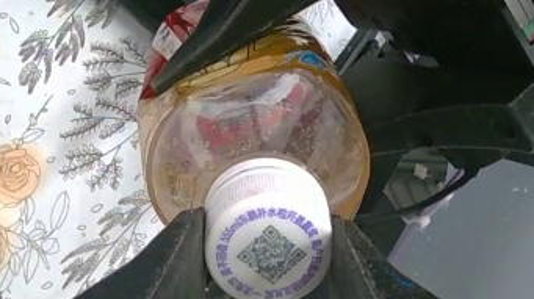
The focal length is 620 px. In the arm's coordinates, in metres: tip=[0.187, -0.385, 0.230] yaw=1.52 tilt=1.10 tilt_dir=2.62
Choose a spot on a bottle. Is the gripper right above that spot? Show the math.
Bottle: at (257, 141)
Spot straight below the gripper: (268, 230)
Gap right in the picture ≈ 0.005 m
Gap up in the picture ≈ 0.022 m
Picture right, in the arm's axes = (cos(yaw), sin(yaw)) = (cos(1.52), sin(1.52)) = (0.051, 0.999)
Picture up, in the arm's axes = (-sin(yaw), cos(yaw)) = (-0.999, 0.051)
Move = gap right × picture right + gap up × picture up = 0.005 × (0.051, 0.999) + 0.022 × (-0.999, 0.051) = (-0.022, 0.006) m
Goal = tip + move = (0.187, -0.385) + (-0.022, 0.006) = (0.165, -0.379) m
Length of the move = √((-0.022)² + 0.006²) = 0.023 m
Lined up (within 0.02 m)? 0.023 ≥ 0.02, so no
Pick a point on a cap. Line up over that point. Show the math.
Cap: at (267, 248)
Spot straight below the gripper: (268, 230)
Gap right in the picture ≈ -0.009 m
Gap up in the picture ≈ -0.003 m
Picture right, in the arm's axes = (cos(yaw), sin(yaw)) = (cos(1.52), sin(1.52)) = (0.051, 0.999)
Picture up, in the arm's axes = (-sin(yaw), cos(yaw)) = (-0.999, 0.051)
Move = gap right × picture right + gap up × picture up = -0.009 × (0.051, 0.999) + (-0.003) × (-0.999, 0.051) = (0.003, -0.009) m
Goal = tip + move = (0.187, -0.385) + (0.003, -0.009) = (0.190, -0.394) m
Length of the move = √(0.003² + (-0.009)²) = 0.009 m
Lined up to begin with (within 0.02 m)? 0.009 < 0.02, so yes
